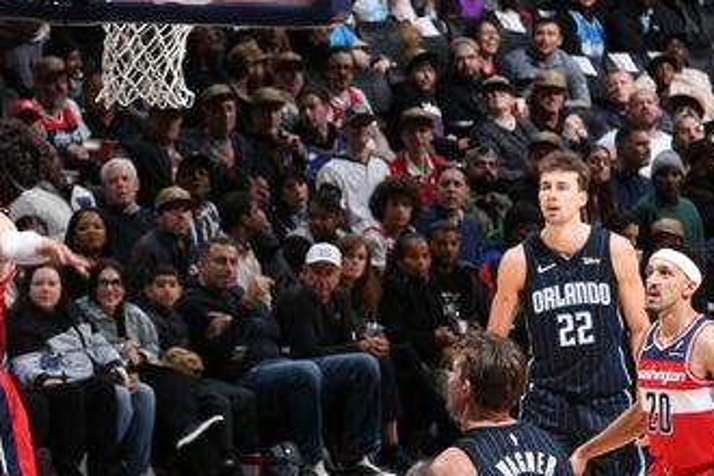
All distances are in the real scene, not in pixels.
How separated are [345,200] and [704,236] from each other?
2.87 m

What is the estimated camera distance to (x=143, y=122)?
30.5 metres

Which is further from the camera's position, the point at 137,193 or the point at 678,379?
the point at 137,193

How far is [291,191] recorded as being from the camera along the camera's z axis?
3021cm

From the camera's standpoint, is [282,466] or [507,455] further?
[282,466]

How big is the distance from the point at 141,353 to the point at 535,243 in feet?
26.3

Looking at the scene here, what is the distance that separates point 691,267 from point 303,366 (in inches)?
410

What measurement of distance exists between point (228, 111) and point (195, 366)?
3.25 metres

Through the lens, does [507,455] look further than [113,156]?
No

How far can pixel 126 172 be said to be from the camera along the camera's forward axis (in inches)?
1118

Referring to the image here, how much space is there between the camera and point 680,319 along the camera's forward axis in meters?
17.6

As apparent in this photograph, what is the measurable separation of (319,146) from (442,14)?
454 centimetres

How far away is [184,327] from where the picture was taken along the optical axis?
91.3 feet

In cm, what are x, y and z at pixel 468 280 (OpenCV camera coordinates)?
(66, 25, 2948)

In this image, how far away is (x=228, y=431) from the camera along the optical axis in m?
27.3

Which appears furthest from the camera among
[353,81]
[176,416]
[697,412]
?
[353,81]

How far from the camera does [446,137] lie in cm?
3344

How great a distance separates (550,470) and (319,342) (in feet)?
51.9

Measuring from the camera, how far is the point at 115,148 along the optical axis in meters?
29.6

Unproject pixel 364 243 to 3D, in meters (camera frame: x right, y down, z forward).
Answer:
(0.04, 0.03, 29.18)

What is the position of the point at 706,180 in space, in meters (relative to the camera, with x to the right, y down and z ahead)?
(2.31, -0.38, 32.84)

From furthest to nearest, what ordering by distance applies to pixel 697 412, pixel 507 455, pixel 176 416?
pixel 176 416 → pixel 697 412 → pixel 507 455

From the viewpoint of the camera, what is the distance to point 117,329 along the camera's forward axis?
27.1 metres
